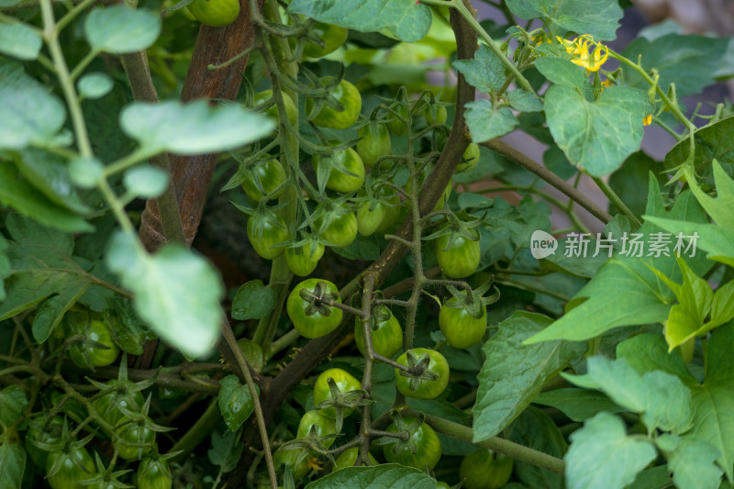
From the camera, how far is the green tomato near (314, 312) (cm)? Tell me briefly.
Its depth is about 49.6 centimetres.

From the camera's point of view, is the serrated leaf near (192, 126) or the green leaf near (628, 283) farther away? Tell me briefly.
Looks like the green leaf.

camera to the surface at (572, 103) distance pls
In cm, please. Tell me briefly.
The surface at (572, 103) sits about 44.5 centimetres away.

